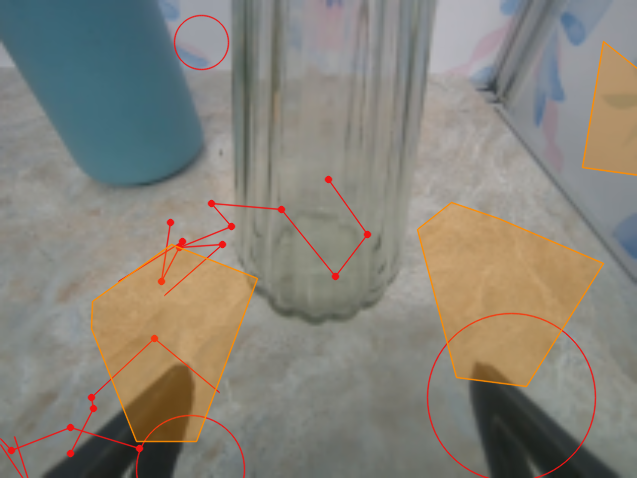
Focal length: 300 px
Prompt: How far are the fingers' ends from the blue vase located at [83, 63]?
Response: 21.5cm

